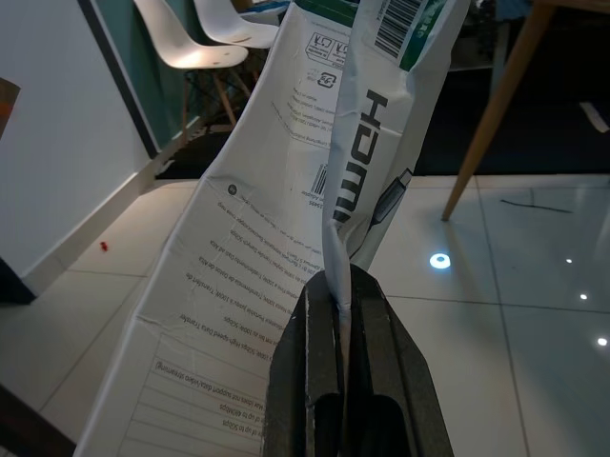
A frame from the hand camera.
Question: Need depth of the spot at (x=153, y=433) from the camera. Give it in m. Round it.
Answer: 0.09

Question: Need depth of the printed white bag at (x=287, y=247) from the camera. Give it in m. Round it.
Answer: 0.13

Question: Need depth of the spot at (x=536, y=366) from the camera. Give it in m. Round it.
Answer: 0.81

